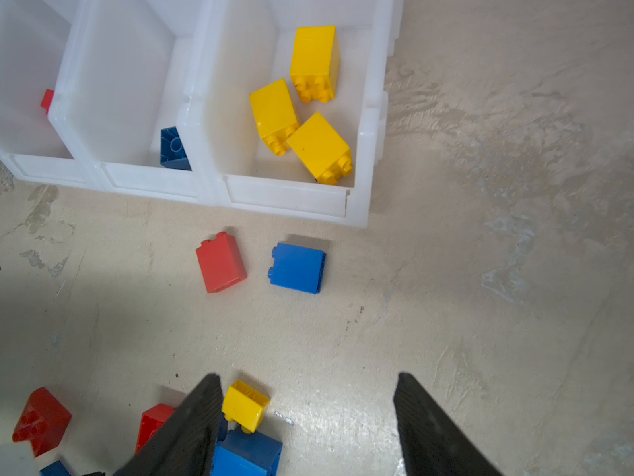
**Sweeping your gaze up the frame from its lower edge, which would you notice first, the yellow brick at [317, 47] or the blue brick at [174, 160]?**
The blue brick

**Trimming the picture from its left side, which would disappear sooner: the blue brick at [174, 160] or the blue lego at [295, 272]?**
The blue brick

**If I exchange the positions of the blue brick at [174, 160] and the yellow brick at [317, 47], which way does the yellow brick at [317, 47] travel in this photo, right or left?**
Left

